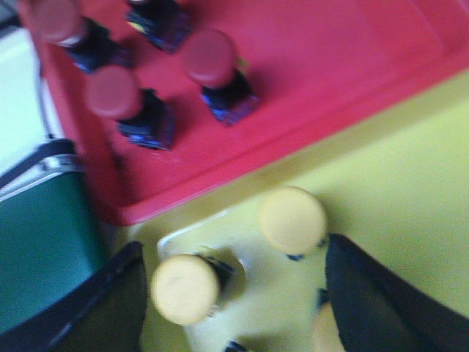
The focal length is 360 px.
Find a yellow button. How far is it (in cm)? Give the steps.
Pixel: (185, 281)
Opposite edges: (160, 264), (209, 313)
Span in pixels = √((209 - 160)² + (313 - 264)²) = 69 px
Real span ≈ 3.9 cm
Depth = focal length · real span / span in pixels = 360 · 3.9 / 69 = 20.3 cm
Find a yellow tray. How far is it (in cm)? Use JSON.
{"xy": [390, 177], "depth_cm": 27.8}
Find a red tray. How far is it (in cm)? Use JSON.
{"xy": [331, 61], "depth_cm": 30.3}
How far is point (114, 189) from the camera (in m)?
0.293
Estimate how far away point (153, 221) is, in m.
0.271
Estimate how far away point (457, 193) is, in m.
0.268
